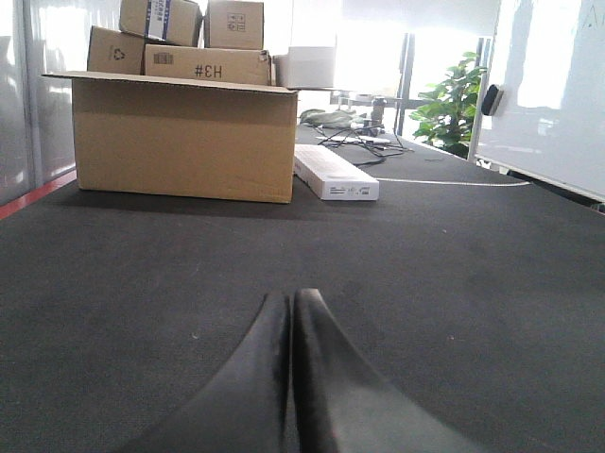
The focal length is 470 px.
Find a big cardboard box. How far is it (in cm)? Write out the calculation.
Position in the image: (164, 136)
Edge pixels: (74, 129), (293, 145)
Span in the image = sqrt((293 - 74)^2 + (145 - 129)^2) = 220 px
Actual span ≈ 43.9 cm
Distance = focal length * actual span / span in the image = 470 * 43.9 / 220 = 93.8 cm
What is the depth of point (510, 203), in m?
1.156
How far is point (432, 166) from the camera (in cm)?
163.6
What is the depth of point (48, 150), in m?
1.088
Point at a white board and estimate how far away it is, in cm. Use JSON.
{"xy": [544, 131], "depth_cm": 142.3}
